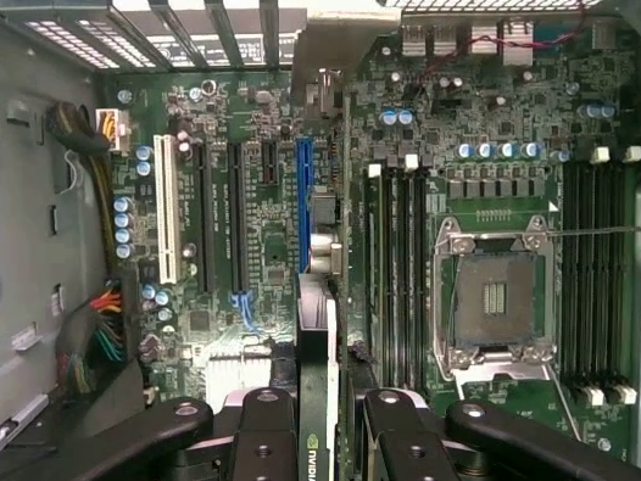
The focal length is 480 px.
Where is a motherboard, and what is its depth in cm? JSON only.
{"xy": [471, 180], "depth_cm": 28.8}
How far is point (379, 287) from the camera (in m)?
0.294
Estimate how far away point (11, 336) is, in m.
0.192
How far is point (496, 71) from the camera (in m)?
0.289
